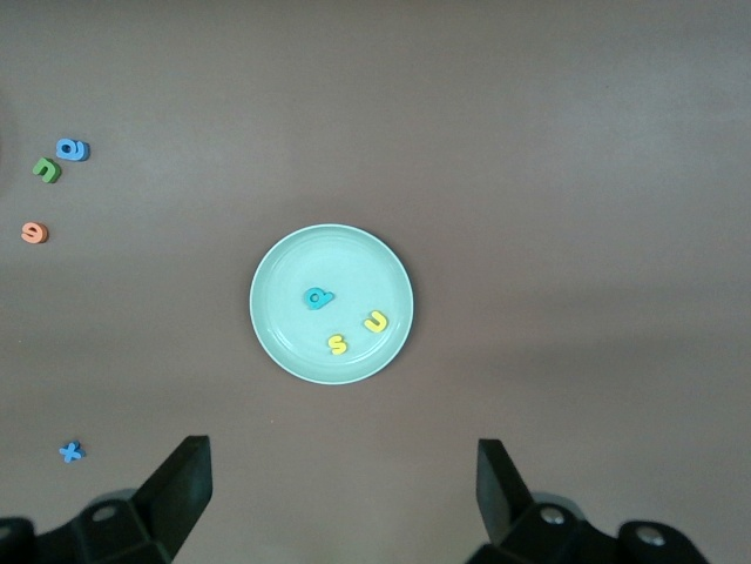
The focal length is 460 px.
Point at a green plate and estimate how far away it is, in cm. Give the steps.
Location: (282, 324)
Opposite edges: (273, 246), (389, 362)
Size in the image = √((389 − 273)² + (362 − 246)²) = 164 px
Real size ≈ 20.1 cm
Depth = focal length × real size ÷ size in the image = 460 × 20.1 ÷ 164 = 56.4 cm
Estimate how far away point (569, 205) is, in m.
0.551
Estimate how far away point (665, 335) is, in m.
0.576
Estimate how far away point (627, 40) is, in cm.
51.8
